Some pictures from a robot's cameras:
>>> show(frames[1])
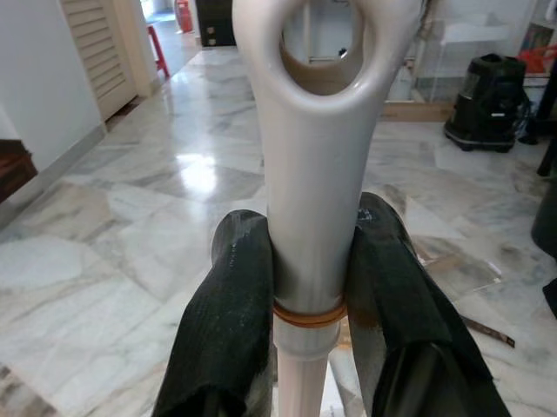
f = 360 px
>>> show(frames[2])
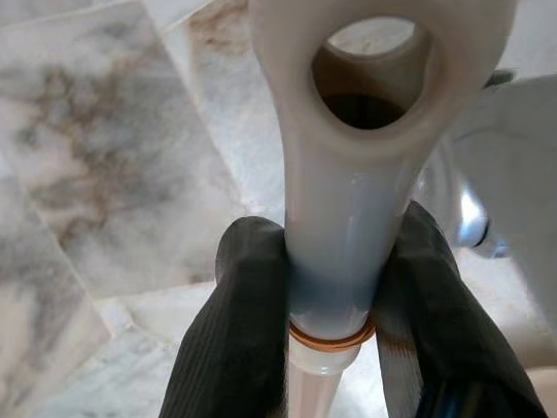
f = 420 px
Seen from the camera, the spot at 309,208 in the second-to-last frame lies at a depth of 7.1 centimetres.
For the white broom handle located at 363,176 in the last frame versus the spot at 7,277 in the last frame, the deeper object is the spot at 7,277 in the last frame.
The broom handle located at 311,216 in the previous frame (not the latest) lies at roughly 7.2 centimetres from the camera.
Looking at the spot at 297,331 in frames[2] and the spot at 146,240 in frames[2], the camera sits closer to the spot at 297,331 in frames[2].
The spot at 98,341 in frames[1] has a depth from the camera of 98.4 centimetres.
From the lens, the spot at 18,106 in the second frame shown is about 67.9 centimetres away.
